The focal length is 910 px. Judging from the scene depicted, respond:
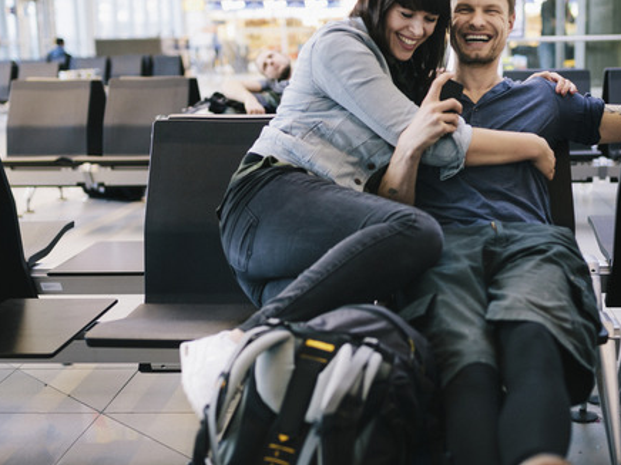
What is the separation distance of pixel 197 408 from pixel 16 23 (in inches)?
706

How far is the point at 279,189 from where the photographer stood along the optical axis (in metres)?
1.90

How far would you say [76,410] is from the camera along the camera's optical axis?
2.81 metres

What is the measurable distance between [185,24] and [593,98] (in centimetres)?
2798

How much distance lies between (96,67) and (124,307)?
7463 millimetres

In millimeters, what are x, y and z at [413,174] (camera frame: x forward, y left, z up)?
(1940, -222, 126)

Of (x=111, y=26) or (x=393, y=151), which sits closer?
(x=393, y=151)

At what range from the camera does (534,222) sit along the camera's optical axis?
2018 mm

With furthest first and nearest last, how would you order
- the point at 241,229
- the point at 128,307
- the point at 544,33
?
the point at 544,33, the point at 128,307, the point at 241,229

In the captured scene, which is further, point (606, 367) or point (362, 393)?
point (606, 367)

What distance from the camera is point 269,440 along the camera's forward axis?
143 centimetres

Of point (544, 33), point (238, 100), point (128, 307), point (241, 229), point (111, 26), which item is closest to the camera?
point (241, 229)

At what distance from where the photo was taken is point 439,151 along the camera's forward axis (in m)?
1.94

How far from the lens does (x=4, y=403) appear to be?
2896 mm

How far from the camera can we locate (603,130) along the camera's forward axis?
7.32ft

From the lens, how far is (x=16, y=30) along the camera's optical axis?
1804 centimetres

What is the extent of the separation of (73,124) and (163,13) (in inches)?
894

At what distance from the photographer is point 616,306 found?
2448 mm

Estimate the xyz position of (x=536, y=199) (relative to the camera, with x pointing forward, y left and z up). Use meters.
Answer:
(2.11, -0.53, 0.08)

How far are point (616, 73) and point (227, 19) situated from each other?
68.7ft

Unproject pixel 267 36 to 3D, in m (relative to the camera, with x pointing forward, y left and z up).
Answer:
(23.63, 1.11, 5.08)

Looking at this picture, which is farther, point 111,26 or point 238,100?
point 111,26

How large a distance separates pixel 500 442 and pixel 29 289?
66.7 inches
